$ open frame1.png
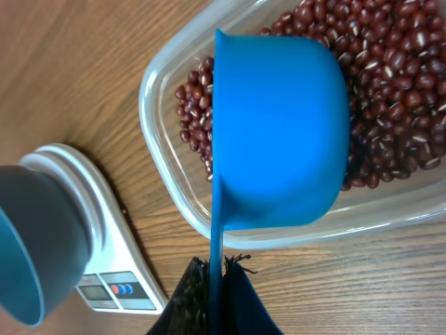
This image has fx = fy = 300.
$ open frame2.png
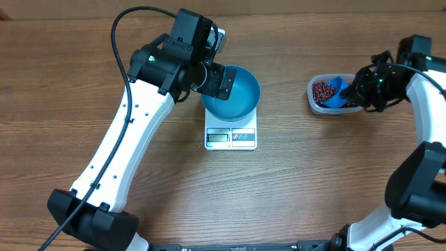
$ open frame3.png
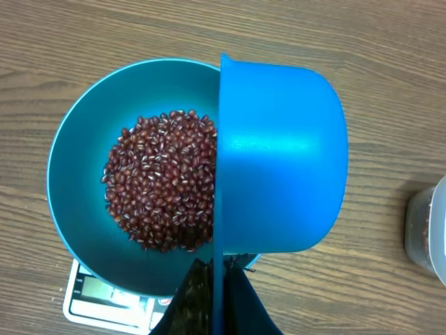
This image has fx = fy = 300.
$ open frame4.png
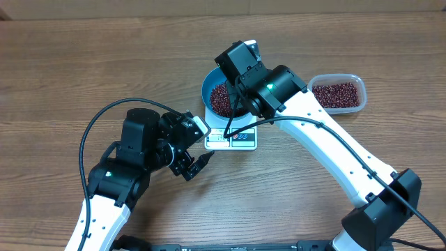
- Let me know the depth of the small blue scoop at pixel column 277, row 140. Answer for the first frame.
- 9.7 cm
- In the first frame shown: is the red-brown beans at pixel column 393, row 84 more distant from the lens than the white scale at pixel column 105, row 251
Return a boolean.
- false
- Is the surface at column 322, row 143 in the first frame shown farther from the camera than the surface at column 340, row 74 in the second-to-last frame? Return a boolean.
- false
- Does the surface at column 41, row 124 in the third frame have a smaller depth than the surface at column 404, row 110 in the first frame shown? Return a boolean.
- false
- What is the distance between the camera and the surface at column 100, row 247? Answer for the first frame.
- 31.8 cm
